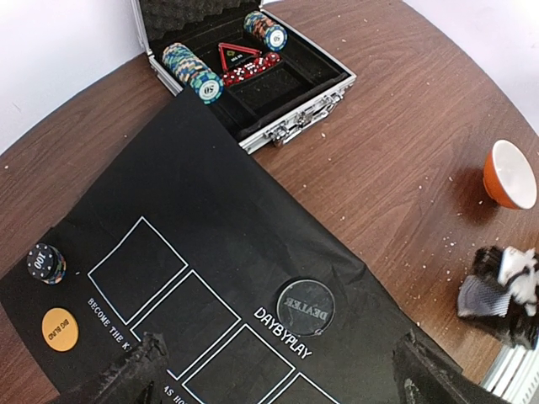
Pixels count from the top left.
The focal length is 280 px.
Input: Distance from the end of the fingers to the orange BIG BLIND button located at x=59, y=326, please.
Output: About 0.288 m.
